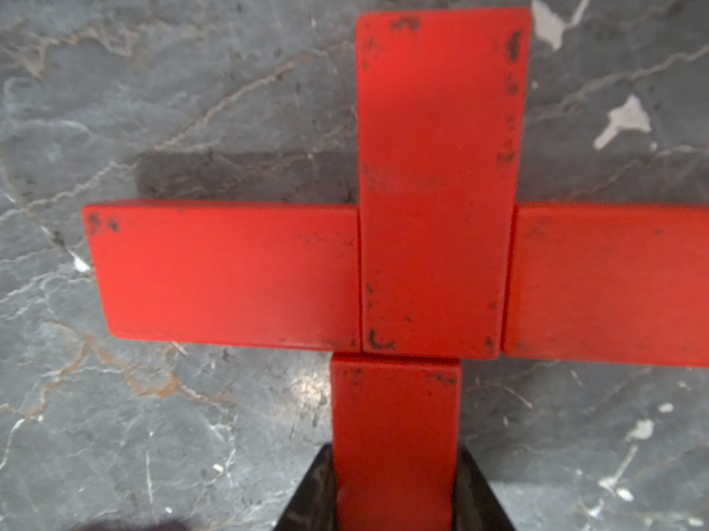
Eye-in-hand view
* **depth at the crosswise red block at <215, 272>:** 2.8 inches
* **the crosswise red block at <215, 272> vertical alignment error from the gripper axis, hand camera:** up 2.2 inches
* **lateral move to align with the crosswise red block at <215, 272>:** left 1.6 inches
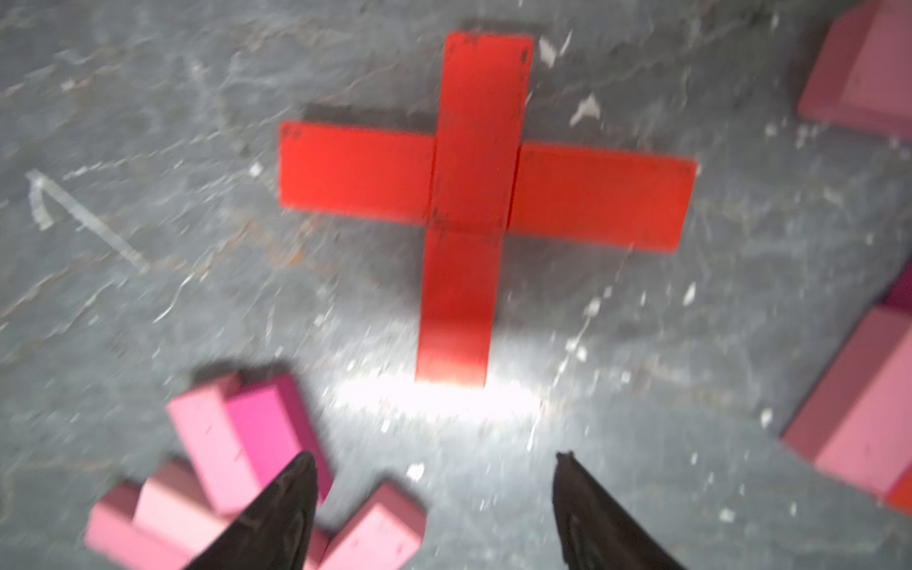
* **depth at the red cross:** 4.7 inches
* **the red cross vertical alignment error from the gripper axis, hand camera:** up 2.6 inches
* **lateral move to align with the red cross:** right 0.5 inches
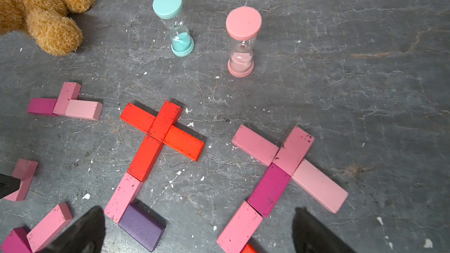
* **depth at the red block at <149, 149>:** 11.5 inches
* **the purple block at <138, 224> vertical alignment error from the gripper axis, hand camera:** down 6.4 inches
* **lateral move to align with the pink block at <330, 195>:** right 6.3 inches
